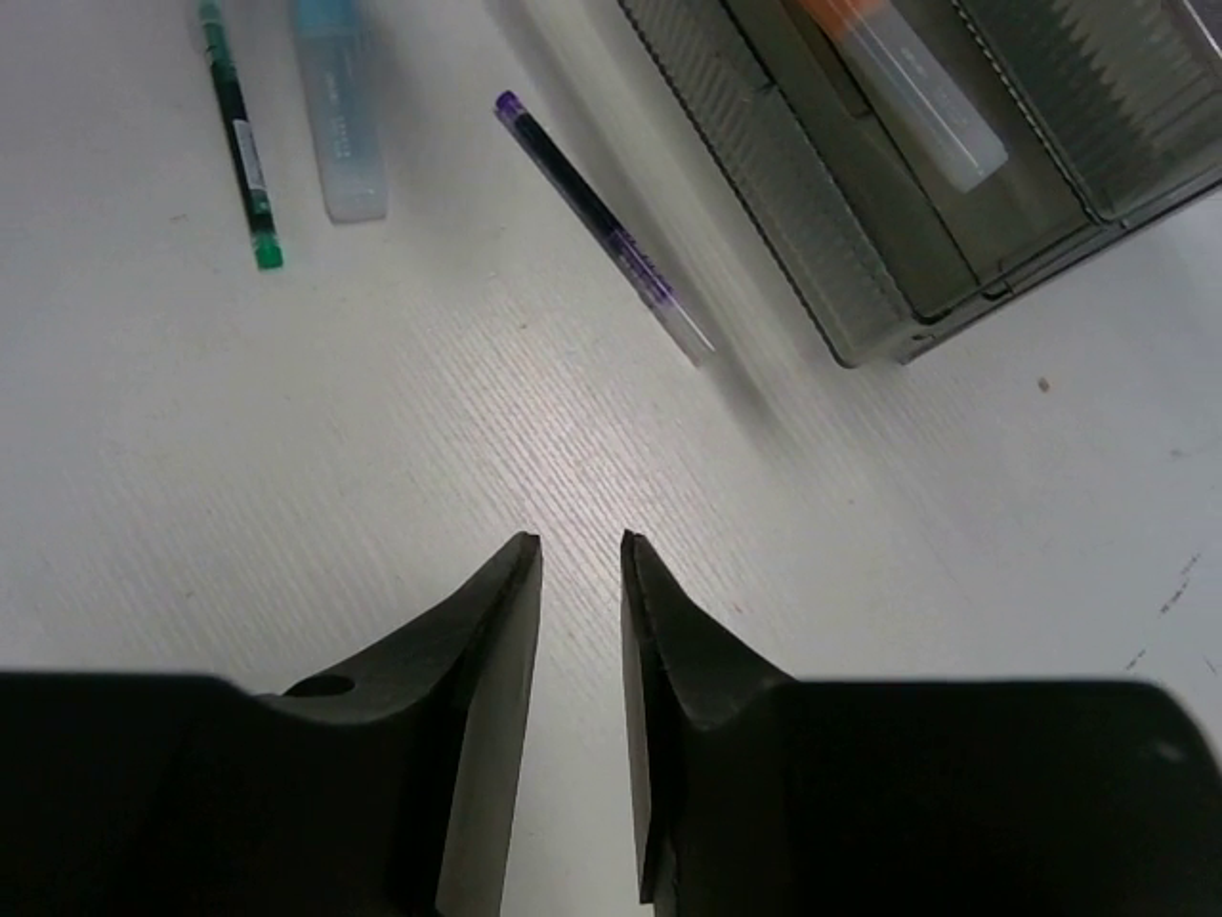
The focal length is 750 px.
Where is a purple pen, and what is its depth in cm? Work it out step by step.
Location: (545, 153)
Opposite edges: (500, 96), (706, 356)
Span in pixels = √((706 - 500)² + (356 - 96)²) = 332 px
Actual span ≈ 14.0 cm
Depth = focal length × actual span / span in pixels = 750 × 14.0 / 332 = 31.6 cm
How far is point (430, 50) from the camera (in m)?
0.319
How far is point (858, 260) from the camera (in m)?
0.227
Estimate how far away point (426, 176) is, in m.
0.308
